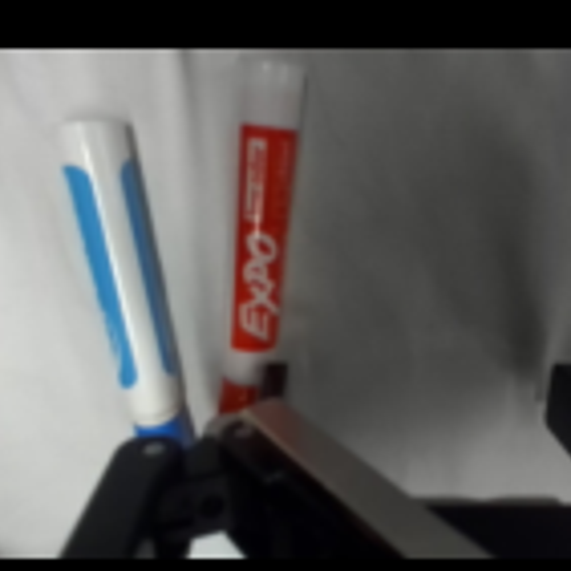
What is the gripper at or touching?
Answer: Its fingertips are at the lower end of the red Expo marker, though it's unclear whether it is gripping it.
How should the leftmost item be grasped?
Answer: Gently, across the middle of its barrel
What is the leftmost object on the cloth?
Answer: A white and blue marker
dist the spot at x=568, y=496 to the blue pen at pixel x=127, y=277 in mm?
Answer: Around 172 mm.
